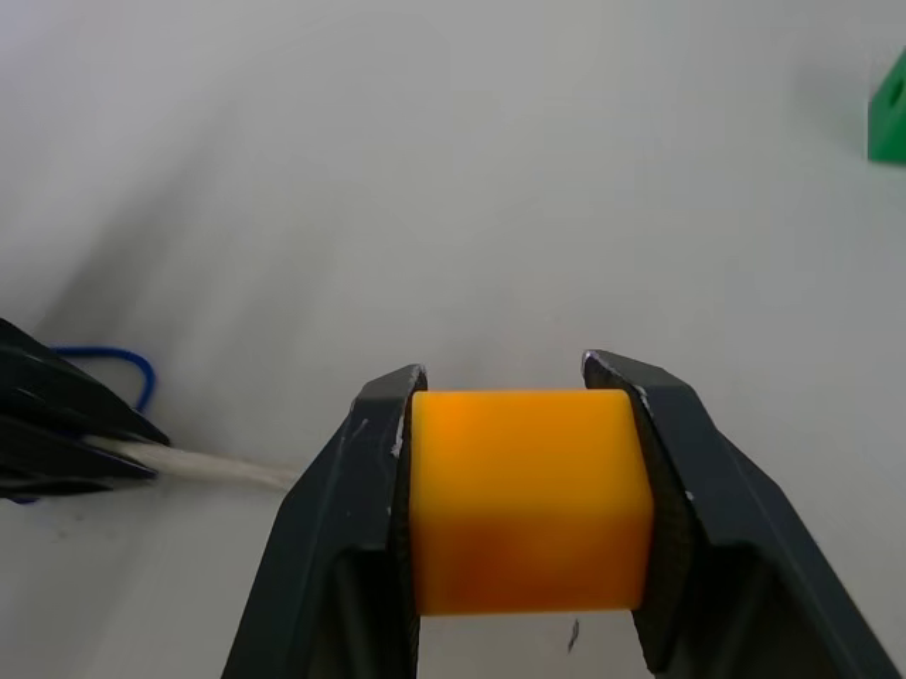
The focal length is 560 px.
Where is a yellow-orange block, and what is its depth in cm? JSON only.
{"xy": [528, 500], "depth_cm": 6.6}
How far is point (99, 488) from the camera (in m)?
0.129
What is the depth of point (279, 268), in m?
0.182
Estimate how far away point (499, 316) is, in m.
0.164
